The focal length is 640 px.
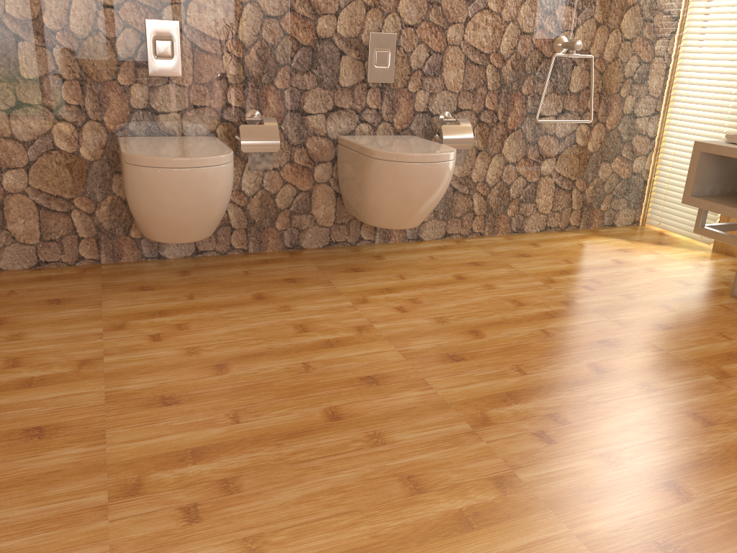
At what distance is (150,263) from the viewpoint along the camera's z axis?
2609 mm

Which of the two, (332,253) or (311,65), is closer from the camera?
(311,65)

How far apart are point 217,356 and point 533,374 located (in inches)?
36.4

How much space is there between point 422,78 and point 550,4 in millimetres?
711

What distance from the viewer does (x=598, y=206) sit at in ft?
11.2

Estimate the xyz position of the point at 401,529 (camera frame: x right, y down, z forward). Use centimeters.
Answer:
(6, 49, 123)

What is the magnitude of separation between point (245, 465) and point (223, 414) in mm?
219

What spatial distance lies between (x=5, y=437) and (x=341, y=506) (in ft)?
2.60

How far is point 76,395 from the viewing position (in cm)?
163

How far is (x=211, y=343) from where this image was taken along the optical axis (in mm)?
1950

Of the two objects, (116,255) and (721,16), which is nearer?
(116,255)

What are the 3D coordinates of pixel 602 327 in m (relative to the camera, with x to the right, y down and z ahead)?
(0.81, 0.18, 2.21)

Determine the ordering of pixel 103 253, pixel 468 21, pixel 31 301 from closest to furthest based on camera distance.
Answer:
pixel 31 301, pixel 103 253, pixel 468 21

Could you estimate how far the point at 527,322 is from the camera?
2210 mm

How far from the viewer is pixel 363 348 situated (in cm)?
197

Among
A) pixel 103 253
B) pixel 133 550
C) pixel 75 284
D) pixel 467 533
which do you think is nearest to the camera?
pixel 133 550

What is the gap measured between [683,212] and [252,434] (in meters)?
2.74

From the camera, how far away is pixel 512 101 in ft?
9.88

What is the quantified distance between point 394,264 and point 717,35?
6.46ft

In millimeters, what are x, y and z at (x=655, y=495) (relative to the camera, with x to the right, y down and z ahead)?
(611, 467, 1360)

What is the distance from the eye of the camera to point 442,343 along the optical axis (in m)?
2.03

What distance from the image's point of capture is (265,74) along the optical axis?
2549 millimetres
